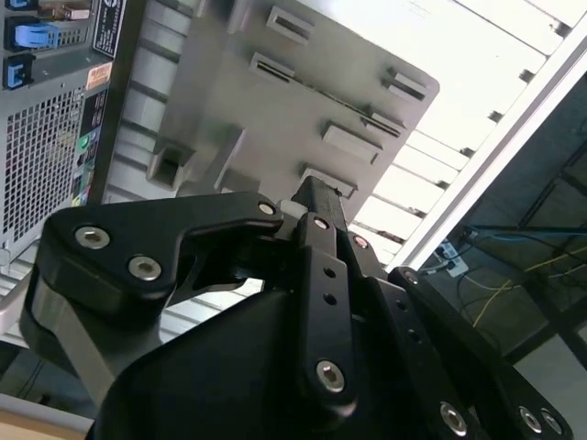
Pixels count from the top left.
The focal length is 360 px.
1. The surface at 59,135 is how far from the surface at 395,353? Answer in centimetres.
28.9
2. Say the depth of the surface at 310,33. Answer in centimetres.
28.8
3. If I'm looking through this camera, how far away is the surface at 545,272? Answer in centimetres.
138.6
4. Can you tell how far the surface at 395,353 is from the camera? Answer in centimetres.
8.1
5. How much further away from here is the surface at 344,181 than the surface at 329,390? Answer in centimetres.
30.0
6. Range to the surface at 59,135? Answer in centimetres.
27.0
